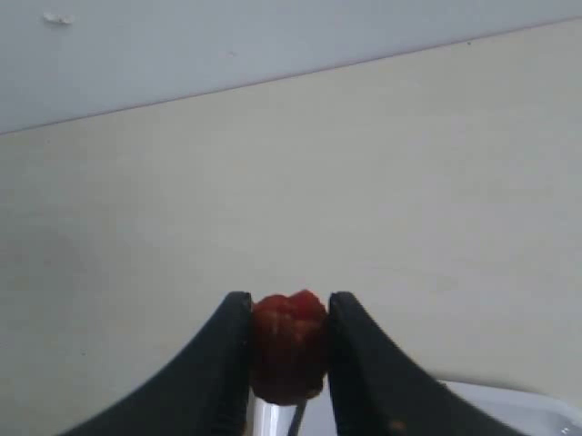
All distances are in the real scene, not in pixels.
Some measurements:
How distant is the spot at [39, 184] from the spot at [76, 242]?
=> 9.7 cm.
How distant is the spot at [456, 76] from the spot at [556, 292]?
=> 14.4 cm.
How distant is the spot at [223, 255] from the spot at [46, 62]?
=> 20.9 cm.
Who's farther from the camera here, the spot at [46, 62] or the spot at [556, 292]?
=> The spot at [46, 62].
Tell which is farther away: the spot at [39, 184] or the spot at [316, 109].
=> The spot at [39, 184].
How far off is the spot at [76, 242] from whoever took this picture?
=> 43.1 cm.
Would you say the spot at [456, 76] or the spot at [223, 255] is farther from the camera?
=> The spot at [223, 255].
